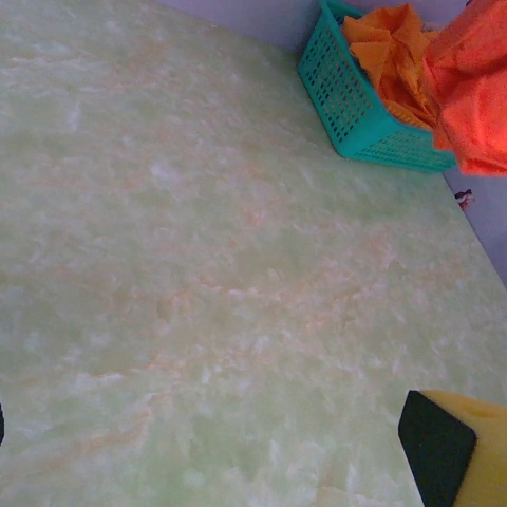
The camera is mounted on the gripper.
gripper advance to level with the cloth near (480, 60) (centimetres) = 32
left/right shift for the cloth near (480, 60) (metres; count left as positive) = -0.24
